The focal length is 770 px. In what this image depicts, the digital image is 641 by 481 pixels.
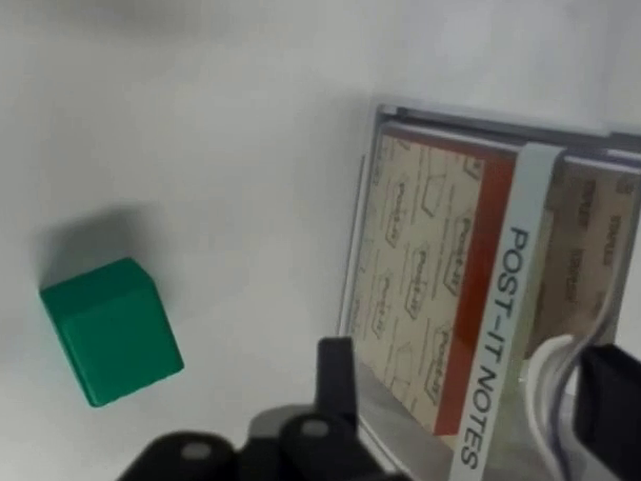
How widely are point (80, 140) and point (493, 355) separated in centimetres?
13.4

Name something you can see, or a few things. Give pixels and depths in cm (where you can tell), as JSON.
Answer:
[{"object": "green block", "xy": [113, 332], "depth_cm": 22.1}, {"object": "clear drawer", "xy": [426, 266]}]

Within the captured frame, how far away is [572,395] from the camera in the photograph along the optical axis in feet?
0.57

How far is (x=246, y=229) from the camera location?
262mm

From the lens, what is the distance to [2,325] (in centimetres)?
23.3

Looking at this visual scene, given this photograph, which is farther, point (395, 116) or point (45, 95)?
point (395, 116)

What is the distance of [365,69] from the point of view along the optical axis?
26.8cm

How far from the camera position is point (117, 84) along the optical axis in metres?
0.23

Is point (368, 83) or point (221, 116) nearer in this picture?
point (221, 116)

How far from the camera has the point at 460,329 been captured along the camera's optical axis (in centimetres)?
21.2

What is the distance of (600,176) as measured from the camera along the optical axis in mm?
168

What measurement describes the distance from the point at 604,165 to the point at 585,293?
1.11 inches

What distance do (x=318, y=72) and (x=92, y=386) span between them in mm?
124

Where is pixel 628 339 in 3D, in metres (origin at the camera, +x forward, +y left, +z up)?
(0.162, -0.065, -0.021)

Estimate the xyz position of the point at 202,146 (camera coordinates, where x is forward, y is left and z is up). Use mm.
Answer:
(248, 37, 30)

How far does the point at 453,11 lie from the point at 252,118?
8.4 cm

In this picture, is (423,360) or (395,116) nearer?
(423,360)

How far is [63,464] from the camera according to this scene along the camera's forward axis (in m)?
0.25
